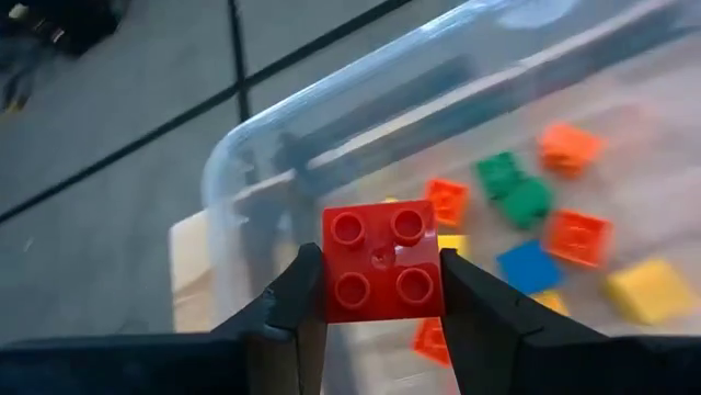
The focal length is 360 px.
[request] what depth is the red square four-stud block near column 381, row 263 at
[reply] 9.2 centimeters
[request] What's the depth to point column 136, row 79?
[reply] 203.4 centimeters
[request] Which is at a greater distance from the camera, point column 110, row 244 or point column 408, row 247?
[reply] Point column 110, row 244
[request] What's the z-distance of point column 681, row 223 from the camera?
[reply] 23.4 centimeters
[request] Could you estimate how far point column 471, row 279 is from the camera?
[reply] 8.2 centimeters
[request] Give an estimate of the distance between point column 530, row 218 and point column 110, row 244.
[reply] 192.2 centimeters
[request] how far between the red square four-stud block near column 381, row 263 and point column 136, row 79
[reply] 242.6 centimeters
